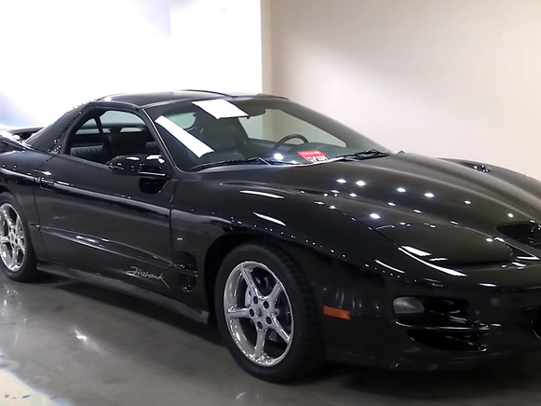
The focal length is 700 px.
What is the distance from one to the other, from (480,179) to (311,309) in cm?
117

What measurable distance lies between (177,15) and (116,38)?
1.31 m

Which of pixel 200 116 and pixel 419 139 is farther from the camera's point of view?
pixel 419 139

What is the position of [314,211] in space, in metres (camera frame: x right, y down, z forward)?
(0.17, 0.03, 2.73)

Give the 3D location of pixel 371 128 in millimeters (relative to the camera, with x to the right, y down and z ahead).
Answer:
(960, -700, 6587)

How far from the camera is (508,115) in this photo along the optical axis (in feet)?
19.6

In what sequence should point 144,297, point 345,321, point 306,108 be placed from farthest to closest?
point 306,108
point 144,297
point 345,321

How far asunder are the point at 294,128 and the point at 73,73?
18.7 ft

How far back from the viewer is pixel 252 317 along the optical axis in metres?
2.91

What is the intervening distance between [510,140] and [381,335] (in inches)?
159

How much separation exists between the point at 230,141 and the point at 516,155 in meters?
3.42

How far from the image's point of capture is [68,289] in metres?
4.32

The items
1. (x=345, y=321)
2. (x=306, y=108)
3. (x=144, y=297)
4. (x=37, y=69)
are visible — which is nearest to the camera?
(x=345, y=321)

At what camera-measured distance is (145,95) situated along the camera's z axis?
3909 millimetres

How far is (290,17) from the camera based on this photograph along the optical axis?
684cm

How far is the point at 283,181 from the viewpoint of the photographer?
3012 mm

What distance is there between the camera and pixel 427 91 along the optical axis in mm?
6278

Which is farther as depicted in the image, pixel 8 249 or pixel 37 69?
pixel 37 69

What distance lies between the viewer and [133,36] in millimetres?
7809

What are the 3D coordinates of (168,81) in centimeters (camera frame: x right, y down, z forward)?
(-109, -129, 750)

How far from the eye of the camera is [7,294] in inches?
168

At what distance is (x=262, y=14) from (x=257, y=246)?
426 centimetres

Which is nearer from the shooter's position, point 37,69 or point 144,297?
point 144,297
